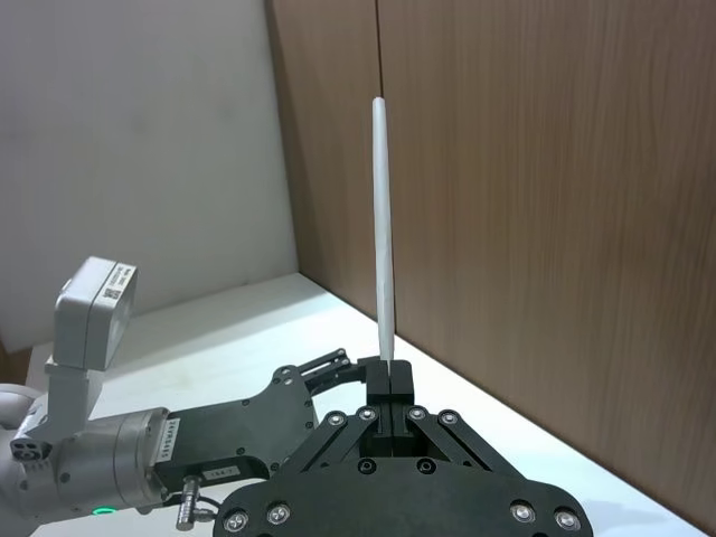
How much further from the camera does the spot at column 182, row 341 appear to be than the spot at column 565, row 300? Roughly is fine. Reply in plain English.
The spot at column 182, row 341 is more remote from the camera than the spot at column 565, row 300 by 327 millimetres.
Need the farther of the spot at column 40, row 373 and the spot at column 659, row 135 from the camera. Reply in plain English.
Comparing how far the spot at column 40, row 373 and the spot at column 659, row 135 are from the camera, the farther is the spot at column 40, row 373.
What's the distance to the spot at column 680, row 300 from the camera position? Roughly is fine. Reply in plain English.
The spot at column 680, row 300 is at a depth of 322 millimetres.
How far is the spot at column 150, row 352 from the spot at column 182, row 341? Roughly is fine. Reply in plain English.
The 3D distance between the spot at column 150, row 352 and the spot at column 182, row 341 comes to 52 millimetres.
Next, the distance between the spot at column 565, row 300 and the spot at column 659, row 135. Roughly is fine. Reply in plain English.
Measured in 3D, the distance from the spot at column 565, row 300 to the spot at column 659, row 135 is 163 millimetres.
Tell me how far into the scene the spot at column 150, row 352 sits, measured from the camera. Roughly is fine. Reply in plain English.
Judging by eye, the spot at column 150, row 352 is 713 millimetres from the camera.
